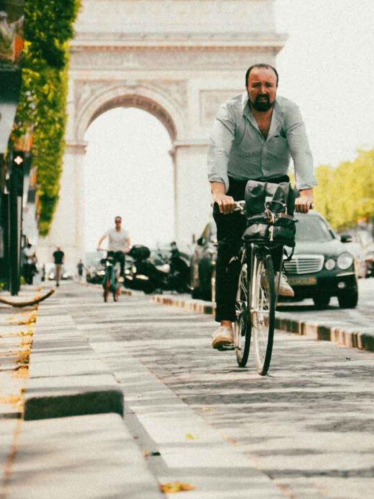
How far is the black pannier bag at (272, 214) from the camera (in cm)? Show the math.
Edges: (270, 182), (270, 245)
Physical span: about 35.4 cm
Span in the image = 245 - 182 = 63 px
Focal length: about 1340 px
Distance = focal length * physical span / span in the image = 1340 * 35.4 / 63 = 753.0 cm
